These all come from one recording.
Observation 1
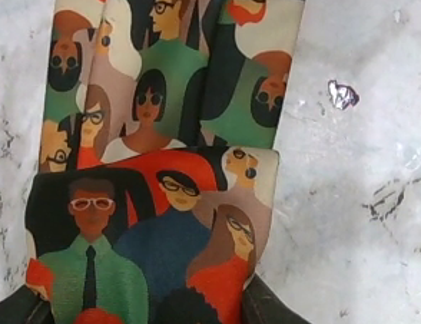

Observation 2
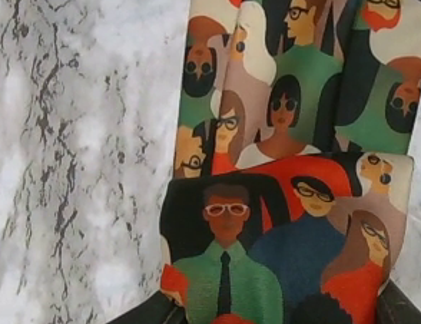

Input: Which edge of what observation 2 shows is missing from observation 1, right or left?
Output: left
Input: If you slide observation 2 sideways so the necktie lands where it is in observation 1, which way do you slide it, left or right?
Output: left
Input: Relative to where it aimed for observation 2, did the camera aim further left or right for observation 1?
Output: right
